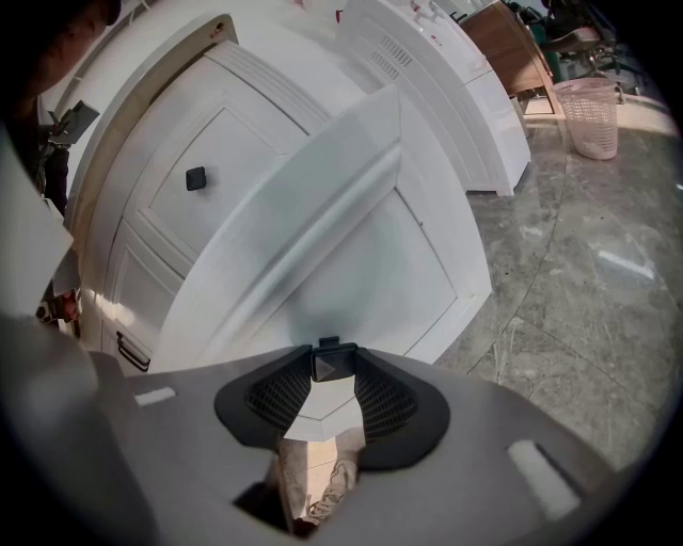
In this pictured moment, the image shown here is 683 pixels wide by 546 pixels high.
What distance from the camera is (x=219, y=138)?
0.163 meters

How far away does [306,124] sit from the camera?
18.7cm

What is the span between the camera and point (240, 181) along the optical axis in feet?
0.637

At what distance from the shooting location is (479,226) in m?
0.438

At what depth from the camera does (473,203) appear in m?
0.516

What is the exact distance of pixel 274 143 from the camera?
187 millimetres

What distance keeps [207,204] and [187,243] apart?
0.069 meters

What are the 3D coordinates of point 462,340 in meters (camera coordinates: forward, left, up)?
(0.294, -0.286, -0.163)

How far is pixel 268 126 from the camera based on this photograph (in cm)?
17.6

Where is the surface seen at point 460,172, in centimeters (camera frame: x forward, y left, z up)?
(50.7, -50.9, 40.0)

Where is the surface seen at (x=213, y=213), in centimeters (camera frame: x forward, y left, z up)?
(19.6, 18.0, 8.2)

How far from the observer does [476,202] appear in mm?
506

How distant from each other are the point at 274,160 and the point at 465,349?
50.6cm

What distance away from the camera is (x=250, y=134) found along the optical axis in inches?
6.85
